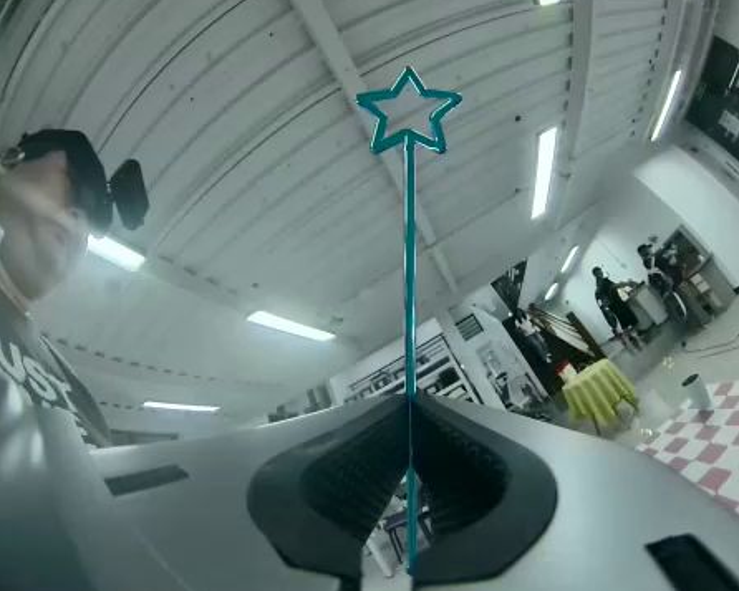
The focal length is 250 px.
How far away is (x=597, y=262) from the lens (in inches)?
154.37

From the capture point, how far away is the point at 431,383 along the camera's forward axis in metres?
3.280

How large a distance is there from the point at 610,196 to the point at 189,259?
5559 mm

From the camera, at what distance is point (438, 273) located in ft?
11.279

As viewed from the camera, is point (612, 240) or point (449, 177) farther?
point (612, 240)

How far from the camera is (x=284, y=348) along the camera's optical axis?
358.1 centimetres

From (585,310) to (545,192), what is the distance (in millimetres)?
5163

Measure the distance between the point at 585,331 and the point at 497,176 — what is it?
13.558 feet

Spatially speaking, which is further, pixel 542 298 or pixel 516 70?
pixel 542 298

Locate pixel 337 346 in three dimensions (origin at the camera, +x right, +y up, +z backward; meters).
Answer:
(-0.532, -0.835, -4.150)

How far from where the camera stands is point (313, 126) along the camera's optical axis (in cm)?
139.2

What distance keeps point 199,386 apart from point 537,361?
6.600m

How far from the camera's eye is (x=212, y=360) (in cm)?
318.2

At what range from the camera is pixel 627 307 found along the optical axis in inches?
121.85

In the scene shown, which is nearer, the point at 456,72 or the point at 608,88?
the point at 456,72

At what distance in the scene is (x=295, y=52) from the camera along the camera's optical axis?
3.268 feet

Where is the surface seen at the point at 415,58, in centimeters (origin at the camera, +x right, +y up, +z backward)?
(21.4, 145.4, -114.9)
